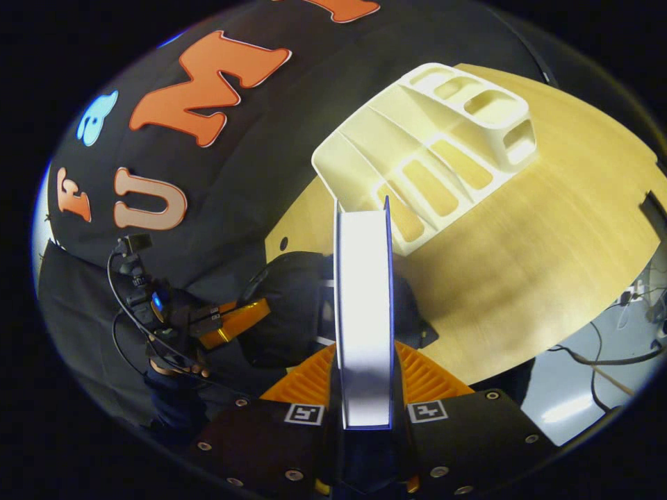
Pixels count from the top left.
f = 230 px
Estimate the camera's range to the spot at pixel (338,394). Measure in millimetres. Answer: That's 81 millimeters.
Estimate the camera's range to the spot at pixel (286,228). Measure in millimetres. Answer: That's 813 millimeters.
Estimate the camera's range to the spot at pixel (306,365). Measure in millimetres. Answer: That's 109 millimeters.
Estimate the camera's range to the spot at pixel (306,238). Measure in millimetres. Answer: That's 690 millimeters.
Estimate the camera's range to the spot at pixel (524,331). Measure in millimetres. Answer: That's 201 millimeters.
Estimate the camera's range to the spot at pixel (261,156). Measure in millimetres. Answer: That's 588 millimeters.
